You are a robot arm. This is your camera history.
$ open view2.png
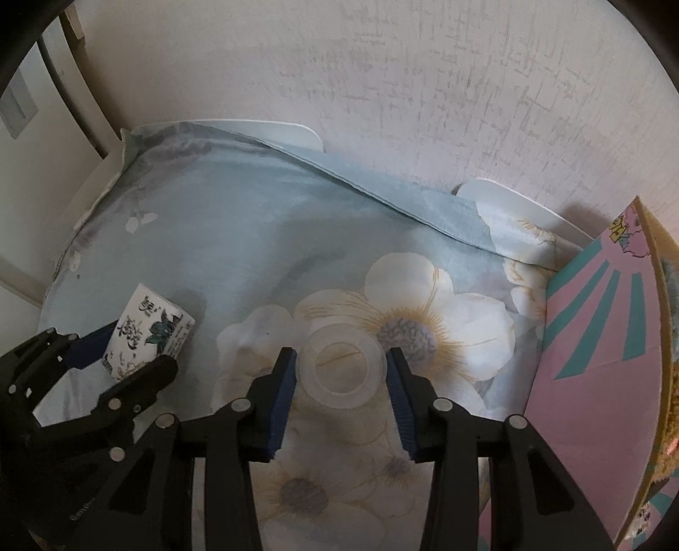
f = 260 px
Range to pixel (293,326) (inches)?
Approximately 5.7in.

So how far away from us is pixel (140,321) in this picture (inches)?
Approximately 4.7in.

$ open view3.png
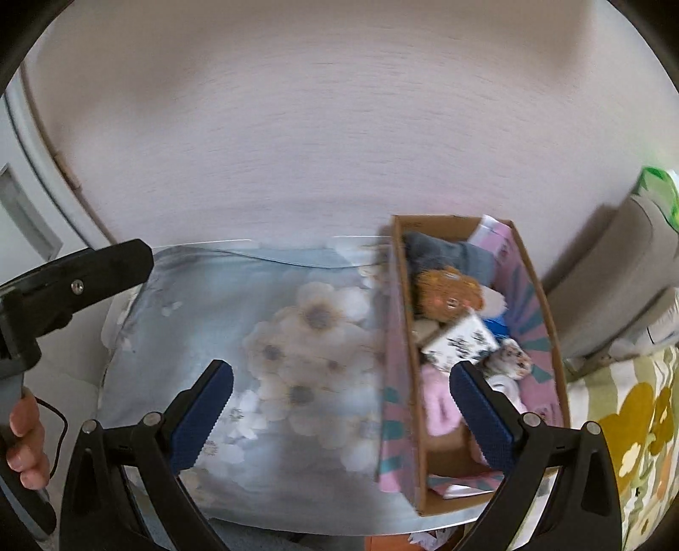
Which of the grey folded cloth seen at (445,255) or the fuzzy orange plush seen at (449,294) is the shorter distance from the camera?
The fuzzy orange plush.

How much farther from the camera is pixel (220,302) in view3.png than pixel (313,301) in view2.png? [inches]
8.1in.

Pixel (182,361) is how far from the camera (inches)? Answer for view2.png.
Approximately 5.4in.

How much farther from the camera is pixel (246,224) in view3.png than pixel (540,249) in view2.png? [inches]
8.5in.

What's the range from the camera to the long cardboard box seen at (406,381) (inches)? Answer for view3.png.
Approximately 8.0in.

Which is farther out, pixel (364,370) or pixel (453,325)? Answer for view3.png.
Pixel (364,370).

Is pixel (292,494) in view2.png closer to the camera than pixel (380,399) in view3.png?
Yes.

